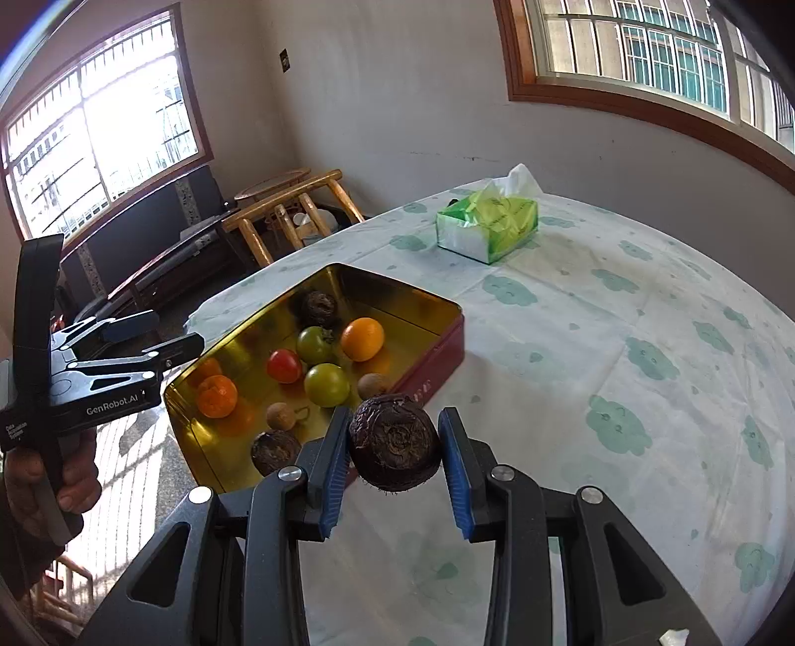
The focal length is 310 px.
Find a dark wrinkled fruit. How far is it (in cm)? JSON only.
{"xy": [394, 447], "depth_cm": 9.8}
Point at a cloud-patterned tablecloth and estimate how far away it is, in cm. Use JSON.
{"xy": [621, 358], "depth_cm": 22.8}
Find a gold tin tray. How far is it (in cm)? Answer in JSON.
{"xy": [398, 291], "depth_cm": 28.6}
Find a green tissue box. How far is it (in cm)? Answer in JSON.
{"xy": [490, 226], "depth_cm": 34.6}
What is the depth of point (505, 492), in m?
0.068
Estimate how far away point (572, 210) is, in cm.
47.6
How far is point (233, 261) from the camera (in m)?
1.871
